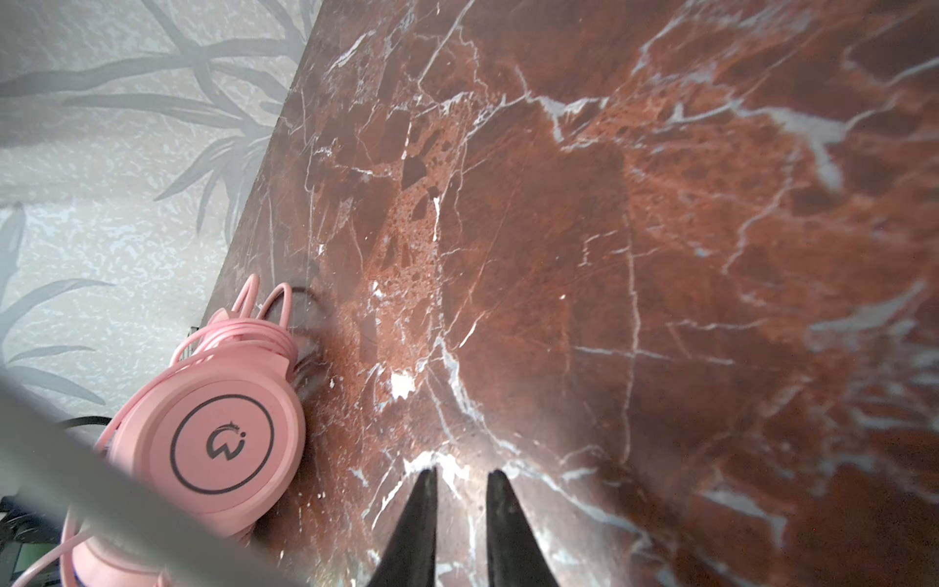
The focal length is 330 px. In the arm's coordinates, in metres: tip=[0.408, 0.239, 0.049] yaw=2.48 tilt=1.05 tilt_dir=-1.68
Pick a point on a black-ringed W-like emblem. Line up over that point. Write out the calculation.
Black-ringed W-like emblem: at (230, 426)
Spot straight below the gripper: (527, 471)
Gap right in the image ≈ -0.179 m
Gap up in the image ≈ 0.017 m
Image right, in the arm's axes = (cos(yaw), sin(yaw)) = (cos(2.48), sin(2.48)) = (-0.789, 0.614)
Image up, in the arm's axes = (-sin(yaw), cos(yaw)) = (-0.614, -0.789)
Move = gap right × image right + gap up × image up = -0.179 × (-0.789, 0.614) + 0.017 × (-0.614, -0.789) = (0.131, -0.123) m
New position = tip + move = (0.408, 0.239) + (0.131, -0.123) = (0.539, 0.116) m
Length of the move = √(0.131² + (-0.123)²) = 0.180 m
Lined up before the move (within 0.02 m)? 0.180 ≥ 0.02, so no
